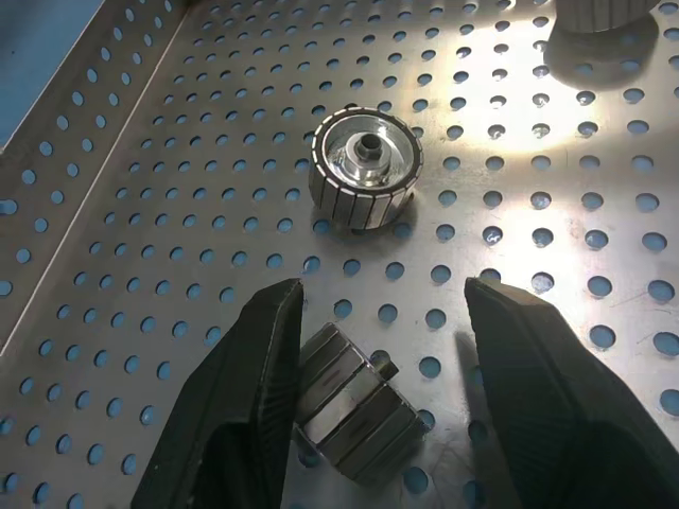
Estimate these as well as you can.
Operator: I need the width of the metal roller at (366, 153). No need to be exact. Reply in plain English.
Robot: The metal roller at (366, 153) has a width of 3 cm.
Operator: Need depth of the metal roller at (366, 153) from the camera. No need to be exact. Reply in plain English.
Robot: The estimated depth of the metal roller at (366, 153) from the camera is 12 cm.
